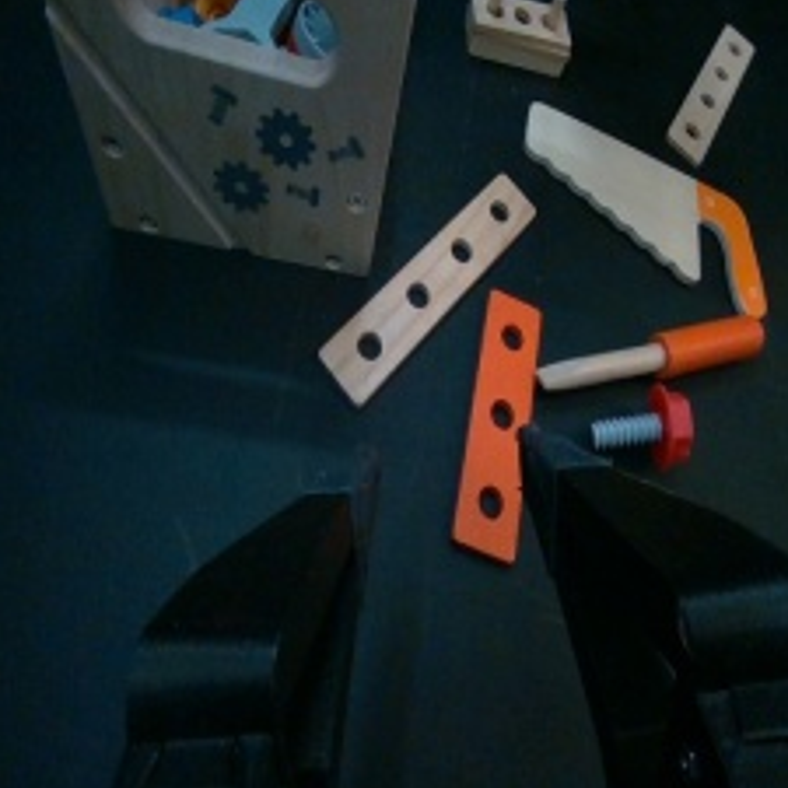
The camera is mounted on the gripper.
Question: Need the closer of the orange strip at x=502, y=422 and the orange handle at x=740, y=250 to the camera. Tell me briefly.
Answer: the orange strip

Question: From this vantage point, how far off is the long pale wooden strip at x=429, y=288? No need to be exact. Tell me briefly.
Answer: The long pale wooden strip at x=429, y=288 sits about 27 cm away.

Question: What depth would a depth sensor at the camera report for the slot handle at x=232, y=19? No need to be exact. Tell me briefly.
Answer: About 24 cm from the camera.

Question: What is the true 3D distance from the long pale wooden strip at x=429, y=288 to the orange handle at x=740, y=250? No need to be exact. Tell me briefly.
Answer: Around 20 cm.

